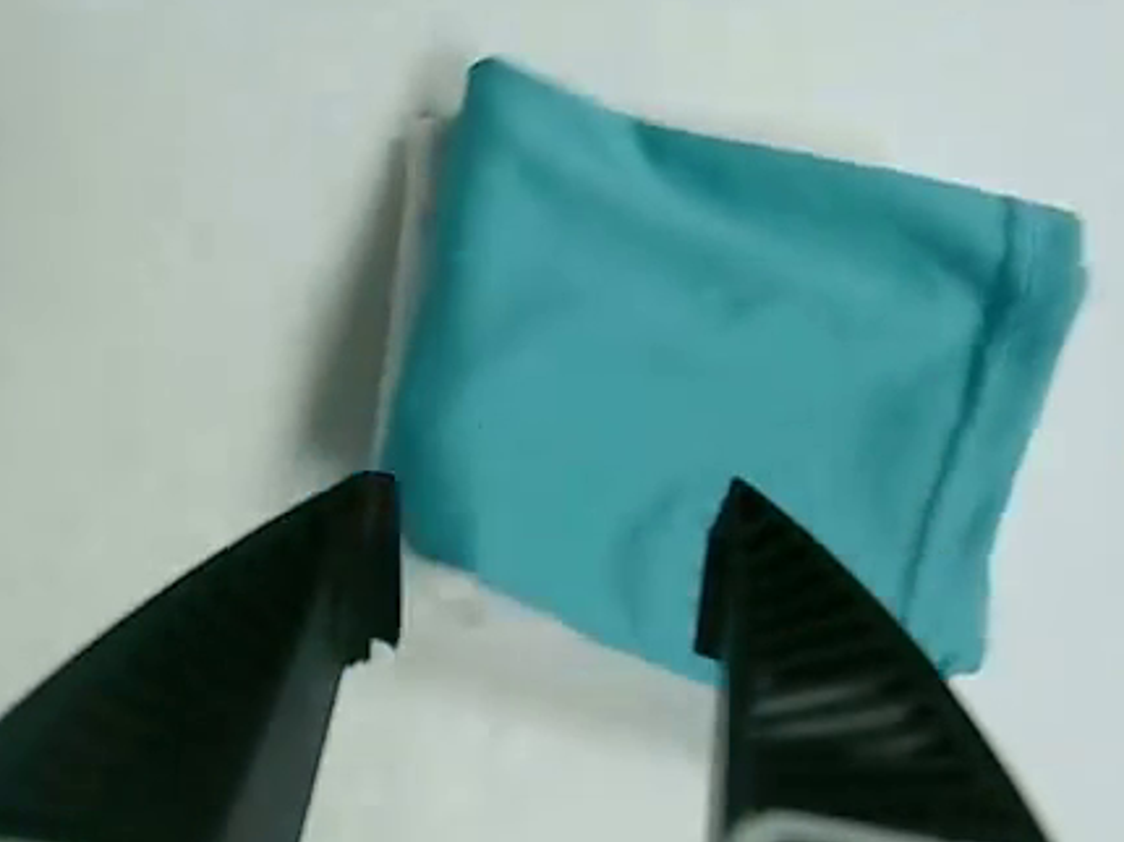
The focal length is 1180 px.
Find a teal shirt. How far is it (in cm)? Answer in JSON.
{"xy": [725, 398], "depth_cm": 30.4}
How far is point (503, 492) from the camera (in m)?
0.278
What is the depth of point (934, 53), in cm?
38.4
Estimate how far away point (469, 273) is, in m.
0.297
